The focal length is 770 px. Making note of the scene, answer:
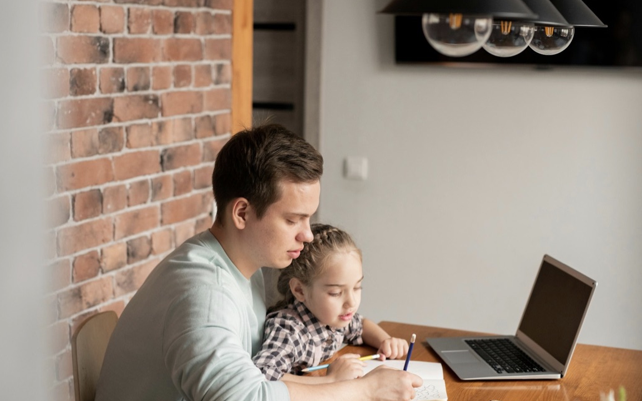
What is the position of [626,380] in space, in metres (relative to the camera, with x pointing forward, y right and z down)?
(1.75, 0.68, 0.40)

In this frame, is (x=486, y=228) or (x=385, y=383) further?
(x=486, y=228)

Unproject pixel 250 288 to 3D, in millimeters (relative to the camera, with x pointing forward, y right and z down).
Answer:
(1685, -154, 193)

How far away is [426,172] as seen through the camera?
10.8 ft

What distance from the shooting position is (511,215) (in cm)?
319

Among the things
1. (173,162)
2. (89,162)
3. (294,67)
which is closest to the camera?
(89,162)

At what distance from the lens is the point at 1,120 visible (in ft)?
0.77

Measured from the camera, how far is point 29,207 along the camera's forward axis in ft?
0.80

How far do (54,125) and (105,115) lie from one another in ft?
0.77

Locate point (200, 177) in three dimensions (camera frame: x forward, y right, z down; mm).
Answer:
(2728, -427, -83)

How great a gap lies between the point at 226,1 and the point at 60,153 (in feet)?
3.42

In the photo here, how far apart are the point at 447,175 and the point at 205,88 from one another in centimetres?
112

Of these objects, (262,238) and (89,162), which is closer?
(262,238)

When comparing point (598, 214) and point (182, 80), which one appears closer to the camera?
point (182, 80)

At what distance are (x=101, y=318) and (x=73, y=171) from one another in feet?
1.70

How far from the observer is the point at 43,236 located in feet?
0.83

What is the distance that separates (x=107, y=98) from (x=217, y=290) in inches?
40.4

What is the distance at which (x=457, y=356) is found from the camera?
5.98ft

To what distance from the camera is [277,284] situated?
186cm

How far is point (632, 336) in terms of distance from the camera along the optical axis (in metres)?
3.08

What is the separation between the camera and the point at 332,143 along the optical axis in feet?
11.1

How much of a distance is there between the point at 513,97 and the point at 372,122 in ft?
1.94

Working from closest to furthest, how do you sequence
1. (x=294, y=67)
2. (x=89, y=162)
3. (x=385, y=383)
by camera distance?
(x=385, y=383) → (x=89, y=162) → (x=294, y=67)
